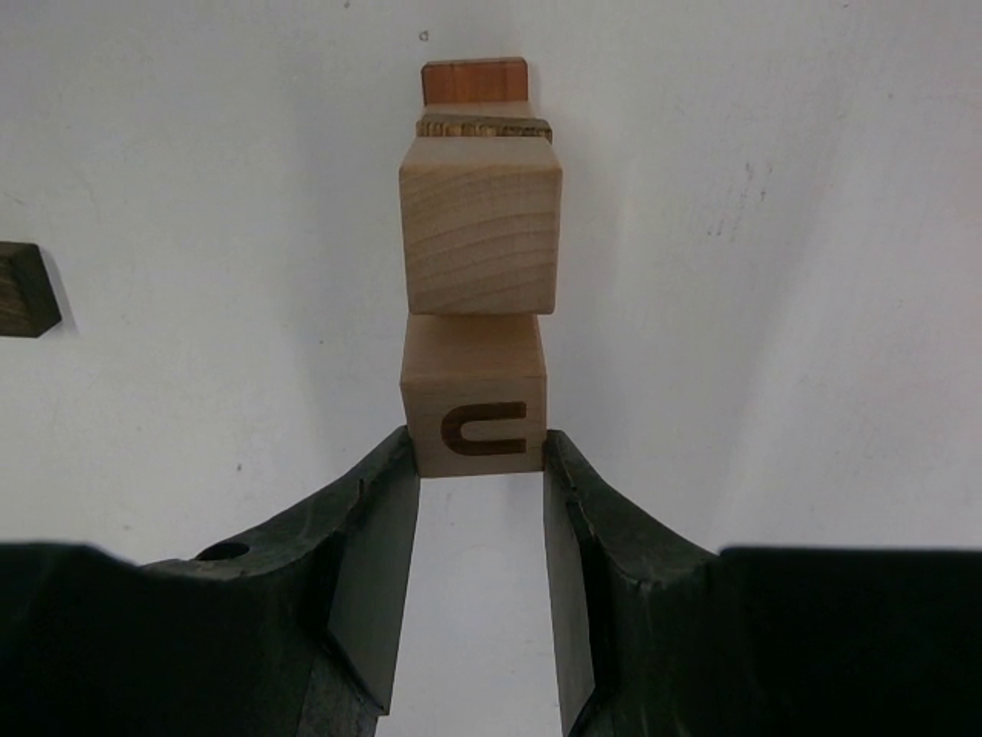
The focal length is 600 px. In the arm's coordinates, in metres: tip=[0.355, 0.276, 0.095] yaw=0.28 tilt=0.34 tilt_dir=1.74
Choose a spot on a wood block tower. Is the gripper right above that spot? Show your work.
Wood block tower: at (479, 172)
Going straight down, the gripper lands at: (481, 440)
Error right in the picture ≈ 0.002 m
Error up in the picture ≈ 0.067 m
Picture right, in the arm's axes = (cos(yaw), sin(yaw)) = (cos(0.28), sin(0.28)) = (0.961, 0.276)
Picture up, in the arm's axes = (-sin(yaw), cos(yaw)) = (-0.276, 0.961)
Move = error right · picture right + error up · picture up = 0.002 · (0.961, 0.276) + 0.067 · (-0.276, 0.961) = (-0.017, 0.065) m
New position = tip + move = (0.355, 0.276) + (-0.017, 0.065) = (0.338, 0.341) m
Distance to move = √((-0.017)² + 0.065²) = 0.067 m
Lined up (within 0.02 m)? 0.067 ≥ 0.02, so no
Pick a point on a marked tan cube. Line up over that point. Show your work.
Marked tan cube: at (471, 384)
Going straight down, the gripper lands at: (481, 440)
Error right in the picture ≈ -0.002 m
Error up in the picture ≈ 0.023 m
Picture right, in the arm's axes = (cos(yaw), sin(yaw)) = (cos(0.28), sin(0.28)) = (0.961, 0.276)
Picture up, in the arm's axes = (-sin(yaw), cos(yaw)) = (-0.276, 0.961)
Move = error right · picture right + error up · picture up = -0.002 · (0.961, 0.276) + 0.023 · (-0.276, 0.961) = (-0.008, 0.022) m
New position = tip + move = (0.355, 0.276) + (-0.008, 0.022) = (0.347, 0.298) m
Distance to move = √((-0.008)² + 0.022²) = 0.023 m
Already lined up (within 0.02 m)? 0.023 ≥ 0.02, so no
